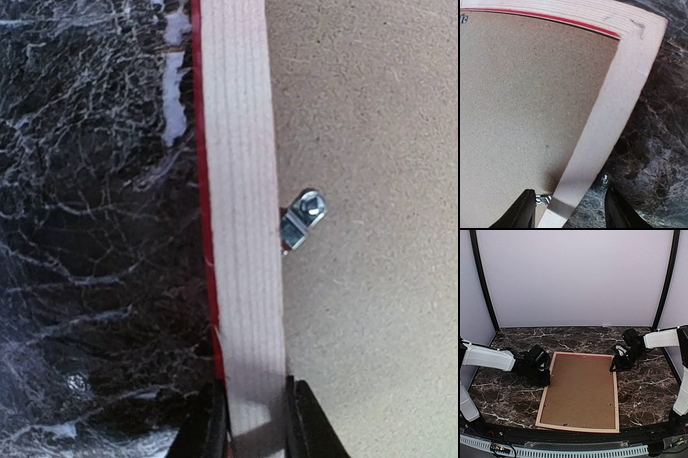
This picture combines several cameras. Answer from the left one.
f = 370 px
Q: up or down in the cam view to aim at the small metal clip at pixel (x=302, y=217)
A: Move up in the image.
Q: Tell me the sideways offset of the small metal clip at pixel (x=302, y=217) relative to the end effector.
A: Roughly 1.1 cm right for the small metal clip at pixel (x=302, y=217).
Q: Along the approach vector, what's the offset from the TCP to the small metal clip at pixel (x=302, y=217)?
A: About 2.0 cm, forward only.
